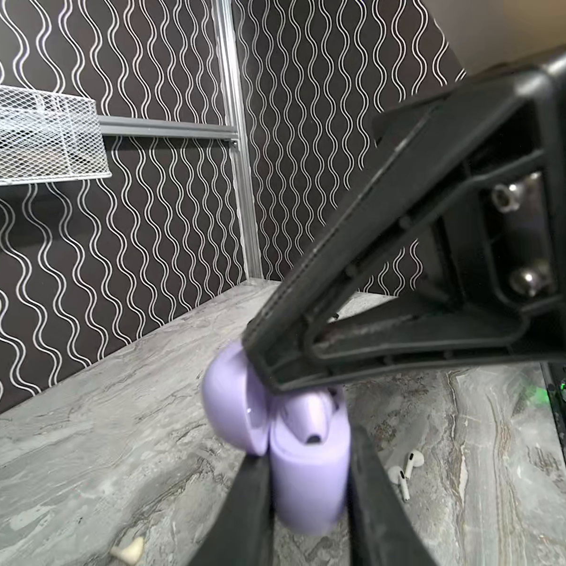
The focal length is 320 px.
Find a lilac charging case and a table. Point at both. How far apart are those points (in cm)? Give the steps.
Lilac charging case: pixel (310, 480), depth ≈ 7.2 cm
Table: pixel (66, 466), depth ≈ 37.8 cm
Gap across the image ≈ 34.5 cm
Depth gap = 37.8 − 7.2 = 30.6 cm
Distance = √(gap across the image² + depth gap²) = √(34.5² + 30.6²) = 46.1 cm
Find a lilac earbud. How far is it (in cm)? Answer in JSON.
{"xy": [308, 415], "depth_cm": 7.8}
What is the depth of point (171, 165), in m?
0.762
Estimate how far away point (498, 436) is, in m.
0.376
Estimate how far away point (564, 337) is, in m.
0.076
